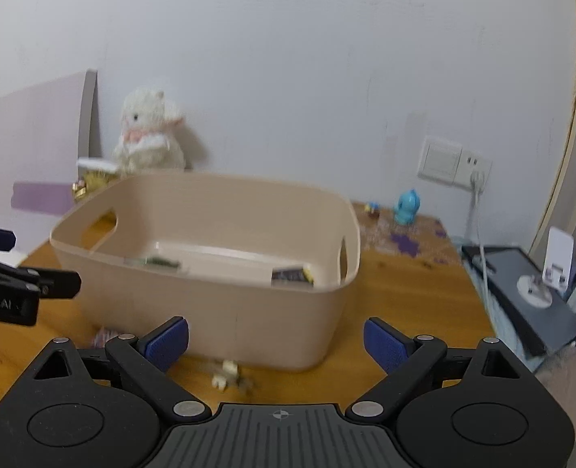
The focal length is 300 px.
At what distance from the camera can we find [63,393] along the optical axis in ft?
0.161

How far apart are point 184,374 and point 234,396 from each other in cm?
5.5

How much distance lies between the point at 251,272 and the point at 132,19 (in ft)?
2.141

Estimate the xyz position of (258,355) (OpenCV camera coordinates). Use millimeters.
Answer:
(-25, 103, 245)

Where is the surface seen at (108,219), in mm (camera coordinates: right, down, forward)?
(-334, -32, 497)

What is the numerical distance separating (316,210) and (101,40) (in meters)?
0.700

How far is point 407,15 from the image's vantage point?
17.91 inches

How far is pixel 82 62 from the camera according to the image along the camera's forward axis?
568 millimetres

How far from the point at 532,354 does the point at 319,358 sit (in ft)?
1.448

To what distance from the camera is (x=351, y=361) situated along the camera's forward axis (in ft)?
0.958

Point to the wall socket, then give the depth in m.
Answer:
(450, 165), 0.585 m

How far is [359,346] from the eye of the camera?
31.1cm

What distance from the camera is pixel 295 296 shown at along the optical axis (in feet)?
0.667

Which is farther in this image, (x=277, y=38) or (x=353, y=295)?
(x=277, y=38)

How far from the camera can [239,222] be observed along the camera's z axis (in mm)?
407

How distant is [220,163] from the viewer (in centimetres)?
67.2

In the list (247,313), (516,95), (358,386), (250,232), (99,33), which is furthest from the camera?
(99,33)

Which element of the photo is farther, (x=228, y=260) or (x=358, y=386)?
(x=228, y=260)
